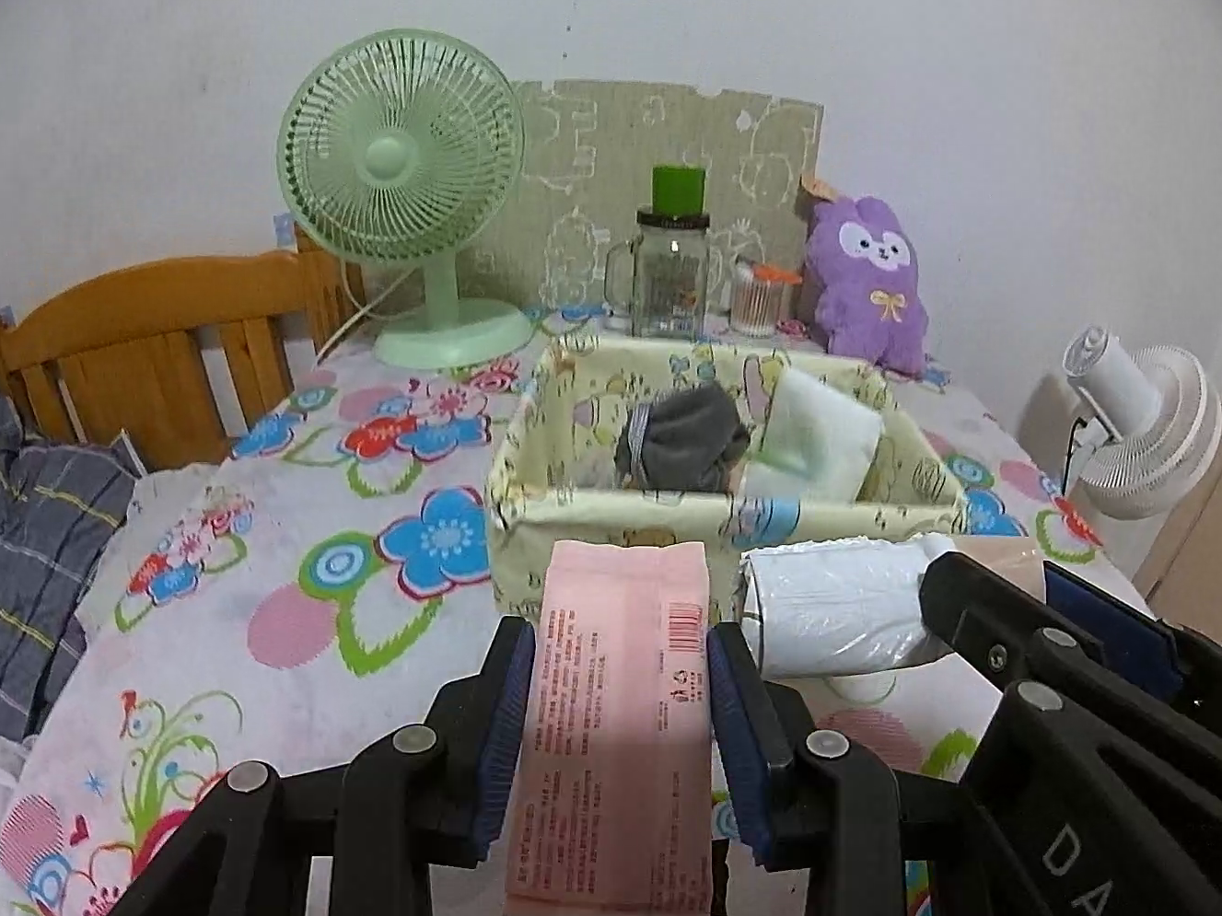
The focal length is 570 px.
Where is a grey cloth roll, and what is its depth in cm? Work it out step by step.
Pixel: (682, 440)
Opposite edges: (619, 437), (750, 437)
Span in pixels = 750 - 619 = 131 px
True span ≈ 6.1 cm
Distance = focal length × true span / span in pixels = 570 × 6.1 / 131 = 26.5 cm
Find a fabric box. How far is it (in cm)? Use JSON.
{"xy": [586, 387], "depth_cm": 33.1}
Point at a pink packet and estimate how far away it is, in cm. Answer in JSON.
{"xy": [611, 797], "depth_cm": 9.6}
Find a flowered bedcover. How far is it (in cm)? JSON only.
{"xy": [298, 619], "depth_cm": 26.7}
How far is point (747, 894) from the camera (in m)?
0.167
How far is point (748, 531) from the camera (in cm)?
20.1
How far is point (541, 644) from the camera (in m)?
0.120
